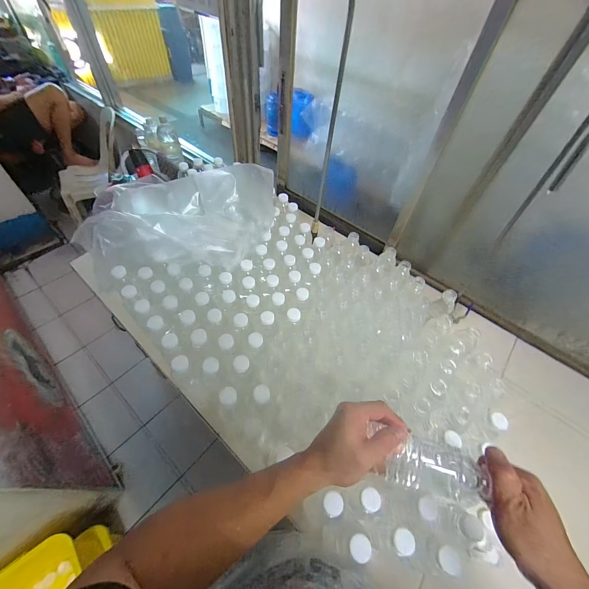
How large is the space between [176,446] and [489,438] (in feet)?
4.36

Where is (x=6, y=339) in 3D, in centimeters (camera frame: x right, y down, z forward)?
(-122.7, 19.2, 113.5)

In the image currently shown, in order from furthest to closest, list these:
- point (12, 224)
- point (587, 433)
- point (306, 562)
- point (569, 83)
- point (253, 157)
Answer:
point (12, 224), point (253, 157), point (587, 433), point (569, 83), point (306, 562)

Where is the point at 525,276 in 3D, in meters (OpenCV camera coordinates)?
(0.718, -0.057, 0.828)

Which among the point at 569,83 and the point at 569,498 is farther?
the point at 569,498

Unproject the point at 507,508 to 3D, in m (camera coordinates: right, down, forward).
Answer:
(0.224, 0.225, 0.280)

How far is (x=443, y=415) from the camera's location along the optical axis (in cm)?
51.7

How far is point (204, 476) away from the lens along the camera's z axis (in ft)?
3.97

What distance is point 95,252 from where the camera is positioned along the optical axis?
2.347 feet

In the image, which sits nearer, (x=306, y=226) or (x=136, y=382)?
(x=306, y=226)

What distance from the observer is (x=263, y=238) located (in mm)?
763

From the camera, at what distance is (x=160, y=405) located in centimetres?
140.0

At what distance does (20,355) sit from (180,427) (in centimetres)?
73.9

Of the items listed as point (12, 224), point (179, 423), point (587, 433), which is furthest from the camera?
point (12, 224)

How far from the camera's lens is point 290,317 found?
2.010 feet

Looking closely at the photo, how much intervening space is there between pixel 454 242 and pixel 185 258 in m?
0.78

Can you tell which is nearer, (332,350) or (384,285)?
(332,350)

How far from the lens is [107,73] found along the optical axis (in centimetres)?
175.8

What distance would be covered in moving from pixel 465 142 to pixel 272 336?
0.68 m

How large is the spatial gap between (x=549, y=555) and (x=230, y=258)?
0.67 metres

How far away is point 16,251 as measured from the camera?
6.032ft

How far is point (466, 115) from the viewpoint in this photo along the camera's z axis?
638mm

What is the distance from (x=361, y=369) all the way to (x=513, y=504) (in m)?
0.30
